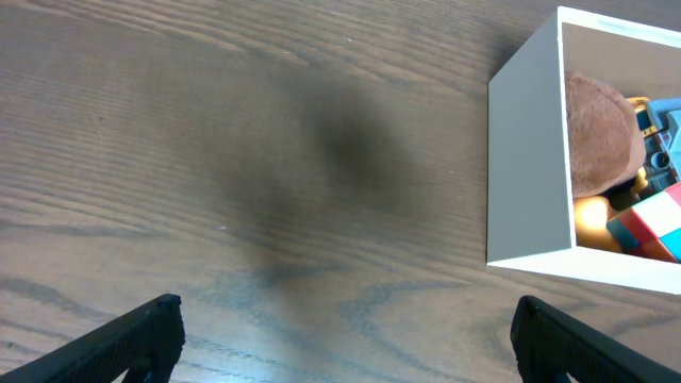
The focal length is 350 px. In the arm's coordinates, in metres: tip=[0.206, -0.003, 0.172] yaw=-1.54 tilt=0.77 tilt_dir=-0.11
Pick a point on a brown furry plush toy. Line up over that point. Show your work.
Brown furry plush toy: at (607, 137)
Where the gripper would land: (309, 306)
Gap right in the picture ≈ 0.210 m
Gap up in the picture ≈ 0.120 m
Picture right, in the arm's axes = (cos(yaw), sin(yaw)) = (cos(-1.54), sin(-1.54)) = (0.031, -1.000)
Picture up, in the arm's axes = (-sin(yaw), cos(yaw)) = (1.000, 0.031)
Move = gap right × picture right + gap up × picture up = 0.210 × (0.031, -1.000) + 0.120 × (1.000, 0.031) = (0.127, -0.206) m
Target = tip + move = (0.206, -0.003) + (0.127, -0.206) = (0.333, -0.209) m
Length of the move = √(0.127² + (-0.206)²) = 0.242 m
Lined up already (within 0.02 m)? 0.242 ≥ 0.02, so no
